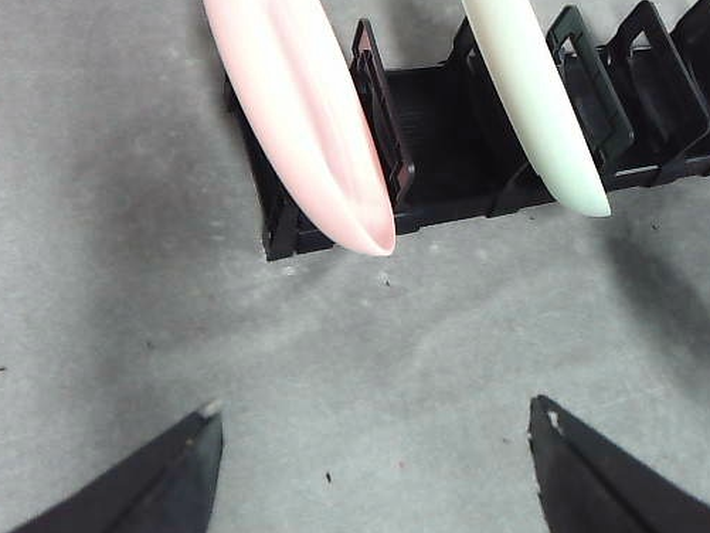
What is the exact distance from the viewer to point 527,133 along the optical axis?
327 mm

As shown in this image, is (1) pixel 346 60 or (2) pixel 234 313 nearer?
(2) pixel 234 313

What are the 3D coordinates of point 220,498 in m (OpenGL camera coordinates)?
(-0.071, -0.123, -0.346)

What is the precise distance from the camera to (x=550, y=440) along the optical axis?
0.11 meters

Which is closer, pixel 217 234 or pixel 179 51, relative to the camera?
pixel 217 234

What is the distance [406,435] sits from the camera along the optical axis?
38.0 cm

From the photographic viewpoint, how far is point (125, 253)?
379mm

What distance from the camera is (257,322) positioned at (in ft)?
1.26

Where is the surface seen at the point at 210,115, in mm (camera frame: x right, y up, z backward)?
(-94, 98, -423)

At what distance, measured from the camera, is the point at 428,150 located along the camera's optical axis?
44.0 cm

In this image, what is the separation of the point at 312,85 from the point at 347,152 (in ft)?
0.13

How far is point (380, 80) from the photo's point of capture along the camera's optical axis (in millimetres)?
374

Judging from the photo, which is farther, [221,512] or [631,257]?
[631,257]

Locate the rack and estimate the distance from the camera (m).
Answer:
[438, 109], 0.454 m

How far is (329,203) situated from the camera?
0.27 metres

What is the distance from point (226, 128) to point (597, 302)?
0.28 metres

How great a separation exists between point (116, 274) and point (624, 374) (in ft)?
1.08

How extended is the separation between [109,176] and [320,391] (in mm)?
181
